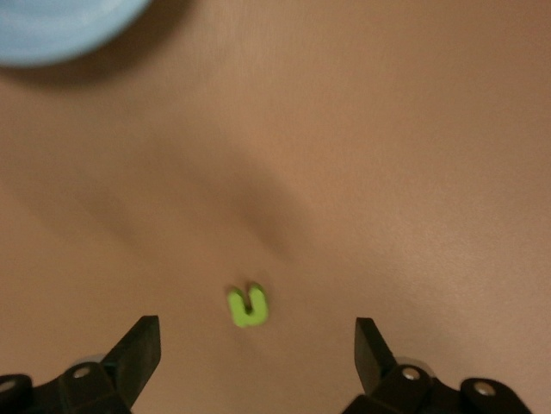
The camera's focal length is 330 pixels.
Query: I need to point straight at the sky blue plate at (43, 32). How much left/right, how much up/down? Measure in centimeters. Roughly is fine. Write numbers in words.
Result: Left twelve centimetres / up sixteen centimetres.
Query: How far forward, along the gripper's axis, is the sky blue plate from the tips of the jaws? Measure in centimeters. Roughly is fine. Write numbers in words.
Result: Four centimetres.
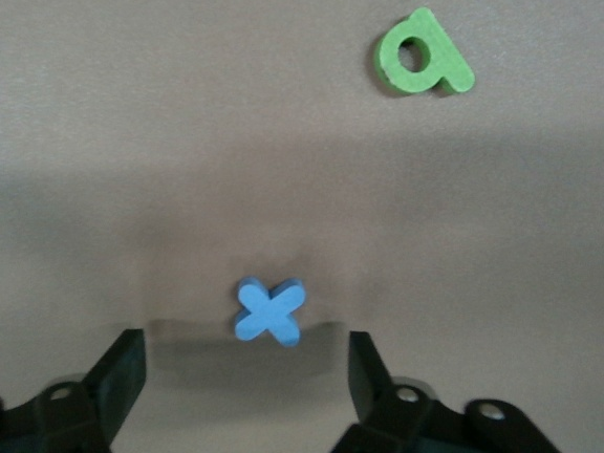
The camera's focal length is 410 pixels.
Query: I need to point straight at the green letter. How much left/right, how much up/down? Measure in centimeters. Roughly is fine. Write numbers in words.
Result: Right seven centimetres / up eleven centimetres.
